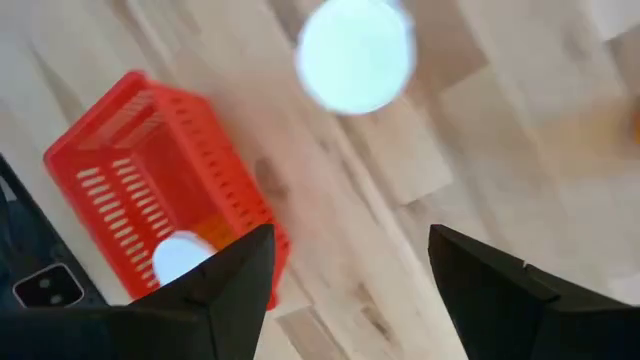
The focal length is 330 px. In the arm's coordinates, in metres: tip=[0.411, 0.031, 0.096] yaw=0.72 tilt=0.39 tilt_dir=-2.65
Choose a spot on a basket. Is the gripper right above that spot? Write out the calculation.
Basket: pixel (152, 176)
Going straight down, the gripper lands at: (404, 170)
Error right in the image ≈ -0.196 m
Error up in the image ≈ -0.020 m
Image right, in the arm's axes = (cos(yaw), sin(yaw)) = (cos(0.72), sin(0.72)) = (0.752, 0.659)
Image up, in the arm's axes = (-sin(yaw), cos(yaw)) = (-0.659, 0.752)
Move = error right * image right + error up * image up = -0.196 * (0.752, 0.659) + (-0.020) * (-0.659, 0.752) = (-0.134, -0.144) m
Target = tip + move = (0.411, 0.031) + (-0.134, -0.144) = (0.277, -0.113) m
Distance to move = sqrt((-0.134)^2 + (-0.144)^2) = 0.197 m
Lined up (within 0.02 m)? 0.197 >= 0.02, so no
